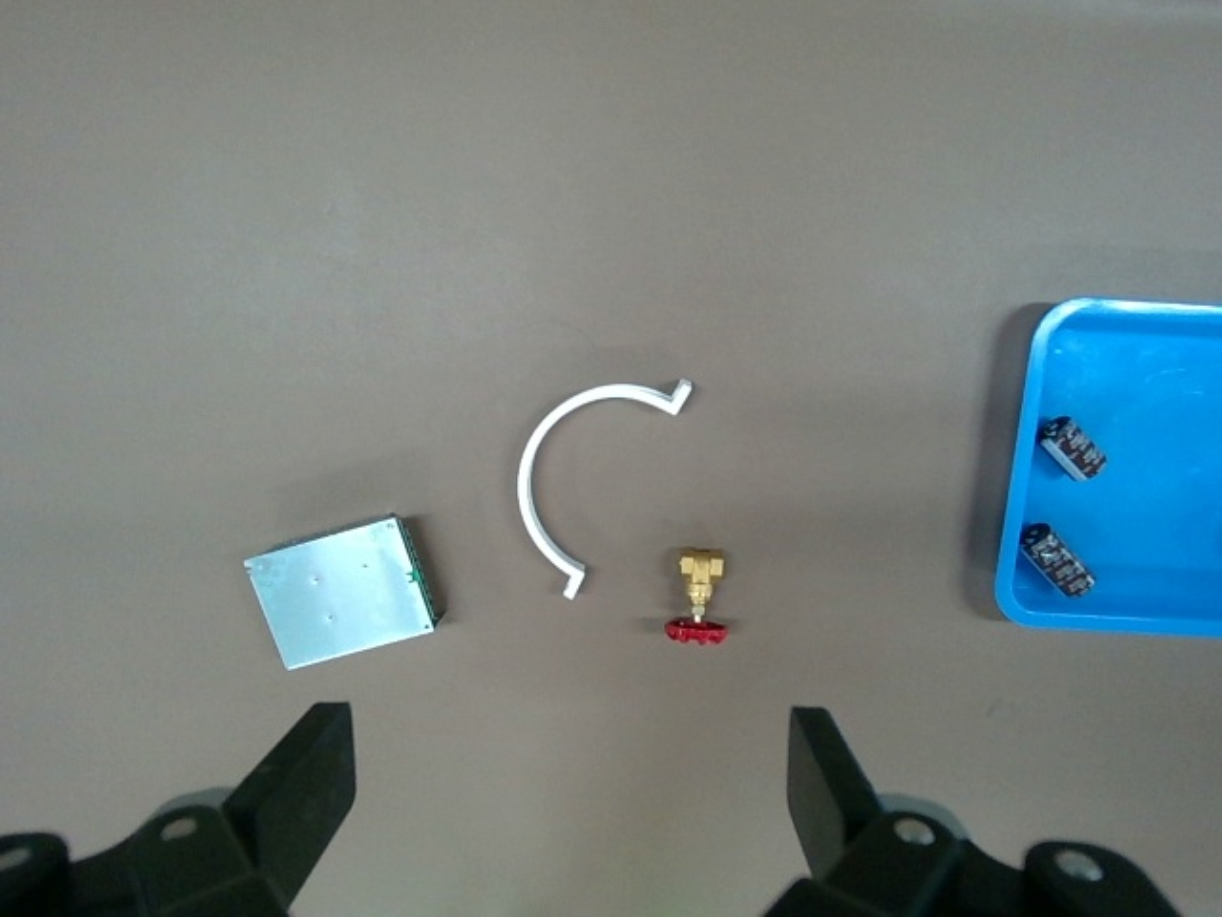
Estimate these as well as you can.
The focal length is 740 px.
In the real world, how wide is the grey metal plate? My estimate is 13.0 centimeters.
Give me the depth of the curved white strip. The depth is 58.0 centimeters.
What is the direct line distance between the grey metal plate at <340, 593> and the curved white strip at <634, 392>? About 28.4 centimeters apart.
